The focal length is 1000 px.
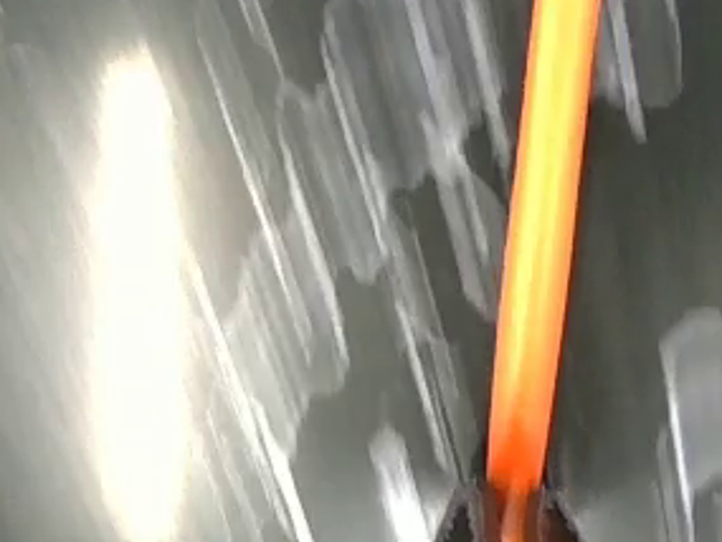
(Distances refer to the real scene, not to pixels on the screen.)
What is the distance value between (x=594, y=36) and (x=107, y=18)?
0.194 feet

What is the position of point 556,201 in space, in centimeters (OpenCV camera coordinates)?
(2.3, -0.8, 11.9)

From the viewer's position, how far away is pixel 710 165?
12.3cm

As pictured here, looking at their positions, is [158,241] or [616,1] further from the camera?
[158,241]

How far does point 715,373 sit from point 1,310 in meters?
0.10

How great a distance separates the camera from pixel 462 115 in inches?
4.99

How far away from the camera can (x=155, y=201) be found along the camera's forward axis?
13.7 cm

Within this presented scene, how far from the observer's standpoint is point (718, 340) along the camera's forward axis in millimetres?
131

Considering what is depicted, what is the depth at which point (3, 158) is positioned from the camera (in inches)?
5.47

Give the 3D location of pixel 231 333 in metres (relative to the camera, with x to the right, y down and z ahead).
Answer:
(-0.017, 0.009, 0.142)

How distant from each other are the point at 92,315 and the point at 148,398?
1.4 cm

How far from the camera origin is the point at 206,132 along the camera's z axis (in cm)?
13.3

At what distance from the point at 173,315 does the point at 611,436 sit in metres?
0.06

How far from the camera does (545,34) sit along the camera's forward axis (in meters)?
0.11

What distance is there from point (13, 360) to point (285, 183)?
0.05 meters

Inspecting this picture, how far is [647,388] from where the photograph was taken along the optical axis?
0.14 metres

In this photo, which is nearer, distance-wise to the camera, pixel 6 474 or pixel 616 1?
pixel 616 1

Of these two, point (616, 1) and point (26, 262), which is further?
point (26, 262)

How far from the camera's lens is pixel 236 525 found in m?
0.15

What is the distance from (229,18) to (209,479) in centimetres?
6.6

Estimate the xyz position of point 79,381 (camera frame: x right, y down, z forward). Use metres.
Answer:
(-0.040, 0.016, 0.149)
